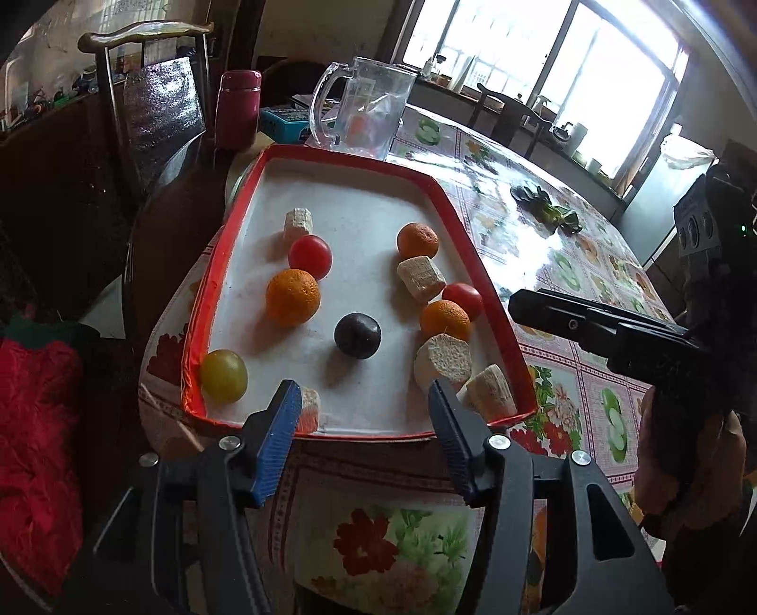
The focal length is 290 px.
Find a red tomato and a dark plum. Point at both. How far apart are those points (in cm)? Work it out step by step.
Red tomato: pixel (309, 258), depth ≈ 19.0 cm
Dark plum: pixel (357, 335), depth ≈ 16.7 cm
Offset across the image ≈ 5.9 cm
Depth offset = 19.0 − 16.7 = 2.3 cm
Total distance = √(offset across the image² + depth offset²) = √(5.9² + 2.3²) = 6.3 cm
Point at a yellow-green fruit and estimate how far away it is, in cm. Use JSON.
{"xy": [223, 377], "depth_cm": 12.9}
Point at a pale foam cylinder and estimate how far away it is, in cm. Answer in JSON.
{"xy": [298, 224], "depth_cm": 21.1}
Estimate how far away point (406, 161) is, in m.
0.41
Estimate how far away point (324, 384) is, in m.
0.16
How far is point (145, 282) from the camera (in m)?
0.20
